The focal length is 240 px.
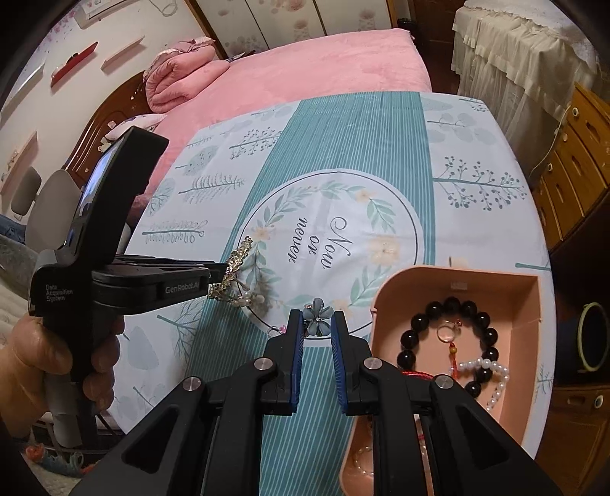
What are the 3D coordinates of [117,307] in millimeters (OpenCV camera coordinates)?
(-97, 22, 83)

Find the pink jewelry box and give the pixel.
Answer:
(530, 305)

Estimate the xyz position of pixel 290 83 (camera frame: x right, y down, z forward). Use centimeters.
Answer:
(-10.1, -73.5, 74.9)

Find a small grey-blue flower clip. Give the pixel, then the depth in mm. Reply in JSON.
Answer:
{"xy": [316, 316], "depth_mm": 134}

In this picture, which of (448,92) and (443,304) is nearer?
(443,304)

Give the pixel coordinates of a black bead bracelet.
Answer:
(410, 337)

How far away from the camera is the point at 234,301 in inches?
8.75

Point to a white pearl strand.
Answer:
(486,363)

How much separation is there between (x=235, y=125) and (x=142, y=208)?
696mm

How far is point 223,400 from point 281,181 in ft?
0.90

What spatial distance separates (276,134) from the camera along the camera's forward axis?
35.0 centimetres

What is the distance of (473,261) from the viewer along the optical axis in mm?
182

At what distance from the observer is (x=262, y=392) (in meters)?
0.07

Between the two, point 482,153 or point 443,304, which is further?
point 482,153

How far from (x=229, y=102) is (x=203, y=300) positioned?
40.92 inches

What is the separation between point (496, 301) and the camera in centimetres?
15.2

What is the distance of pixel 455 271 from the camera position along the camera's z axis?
0.460ft

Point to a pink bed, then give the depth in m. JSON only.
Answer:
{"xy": [305, 64], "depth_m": 0.845}

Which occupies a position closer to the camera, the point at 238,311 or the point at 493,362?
the point at 493,362

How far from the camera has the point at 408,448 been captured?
0.139ft

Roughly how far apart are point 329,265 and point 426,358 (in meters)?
0.12

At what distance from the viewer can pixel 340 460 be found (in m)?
0.14
